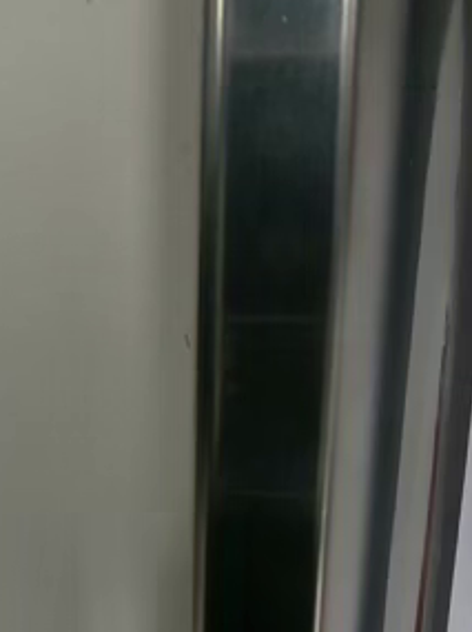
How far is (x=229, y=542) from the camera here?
0.070 m

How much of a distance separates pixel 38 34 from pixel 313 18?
4.4 cm

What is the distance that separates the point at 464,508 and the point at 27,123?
66 millimetres

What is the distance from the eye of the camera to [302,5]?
62mm

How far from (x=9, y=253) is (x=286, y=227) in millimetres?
47

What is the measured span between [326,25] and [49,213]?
4.8 cm

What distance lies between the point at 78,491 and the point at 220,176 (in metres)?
0.056

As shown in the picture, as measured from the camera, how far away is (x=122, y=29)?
9.5 cm

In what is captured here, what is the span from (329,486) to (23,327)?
0.161ft

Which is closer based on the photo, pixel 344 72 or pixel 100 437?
pixel 344 72

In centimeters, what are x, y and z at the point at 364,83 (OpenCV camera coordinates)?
(0.9, -1.7, 6.3)

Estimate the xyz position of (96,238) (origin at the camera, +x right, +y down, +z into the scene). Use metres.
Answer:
(-0.016, -0.009, 0.100)

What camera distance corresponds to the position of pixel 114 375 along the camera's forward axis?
104mm

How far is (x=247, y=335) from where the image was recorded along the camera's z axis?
6.7 cm

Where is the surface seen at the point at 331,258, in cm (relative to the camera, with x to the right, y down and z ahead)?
(0.7, -0.4, 6.5)

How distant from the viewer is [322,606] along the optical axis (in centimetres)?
7.1

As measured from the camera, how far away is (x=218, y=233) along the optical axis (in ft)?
0.216

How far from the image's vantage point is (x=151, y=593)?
0.358 feet

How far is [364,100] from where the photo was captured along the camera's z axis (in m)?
0.064
